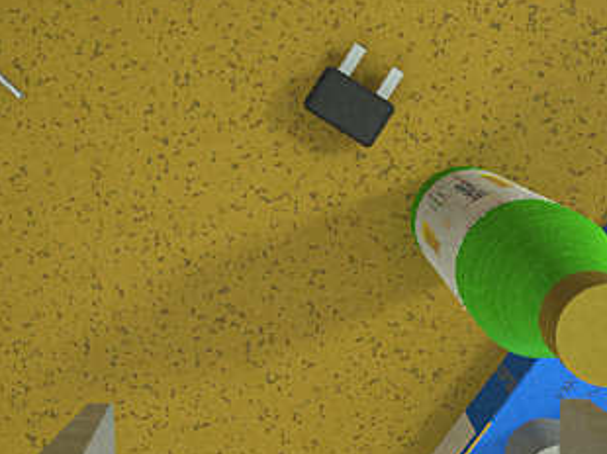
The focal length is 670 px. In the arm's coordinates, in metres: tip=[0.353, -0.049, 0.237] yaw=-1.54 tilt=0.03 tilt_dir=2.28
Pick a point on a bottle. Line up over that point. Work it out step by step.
Bottle: at (537, 276)
Where the gripper would land: (305, 200)
Gap right in the picture ~ 0.070 m
Gap up in the picture ~ 0.000 m
Picture right, in the arm's axes = (cos(yaw), sin(yaw)) = (cos(-1.54), sin(-1.54)) = (0.031, -1.000)
Picture up, in the arm's axes = (-sin(yaw), cos(yaw)) = (1.000, 0.031)
Move = gap right * picture right + gap up * picture up = 0.070 * (0.031, -1.000) + 0.000 * (1.000, 0.031) = (0.002, -0.070) m
Target = tip + move = (0.353, -0.049) + (0.002, -0.070) = (0.355, -0.119) m
Length of the move = sqrt(0.002**2 + (-0.070)**2) = 0.070 m
Lined up to begin with (within 0.02 m)? 0.070 >= 0.02, so no
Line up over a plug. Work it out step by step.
Plug: at (353, 100)
Where the gripper would land: (305, 200)
Gap right in the picture ~ 0.024 m
Gap up in the picture ~ 0.052 m
Picture right, in the arm's axes = (cos(yaw), sin(yaw)) = (cos(-1.54), sin(-1.54)) = (0.031, -1.000)
Picture up, in the arm's axes = (-sin(yaw), cos(yaw)) = (1.000, 0.031)
Move = gap right * picture right + gap up * picture up = 0.024 * (0.031, -1.000) + 0.052 * (1.000, 0.031) = (0.053, -0.022) m
Target = tip + move = (0.353, -0.049) + (0.053, -0.022) = (0.406, -0.071) m
Length of the move = sqrt(0.053**2 + (-0.022)**2) = 0.057 m
Lined up to begin with (within 0.02 m)? 0.057 >= 0.02, so no
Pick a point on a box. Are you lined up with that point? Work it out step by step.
Box: at (535, 388)
Where the gripper would land: (305, 200)
Gap right in the picture ~ 0.109 m
Gap up in the picture ~ -0.088 m
Picture right, in the arm's axes = (cos(yaw), sin(yaw)) = (cos(-1.54), sin(-1.54)) = (0.031, -1.000)
Picture up, in the arm's axes = (-sin(yaw), cos(yaw)) = (1.000, 0.031)
Move = gap right * picture right + gap up * picture up = 0.109 * (0.031, -1.000) + (-0.088) * (1.000, 0.031) = (-0.085, -0.112) m
Target = tip + move = (0.353, -0.049) + (-0.085, -0.112) = (0.268, -0.161) m
Length of the move = sqrt((-0.085)**2 + (-0.112)**2) = 0.141 m
Lined up (within 0.02 m)? 0.141 >= 0.02, so no
